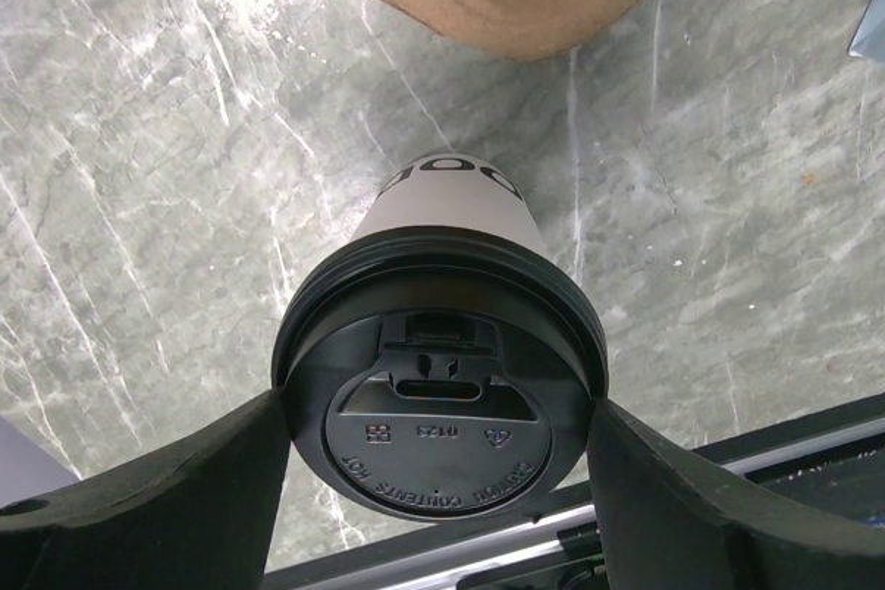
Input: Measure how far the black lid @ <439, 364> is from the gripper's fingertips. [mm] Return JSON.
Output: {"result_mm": 21}
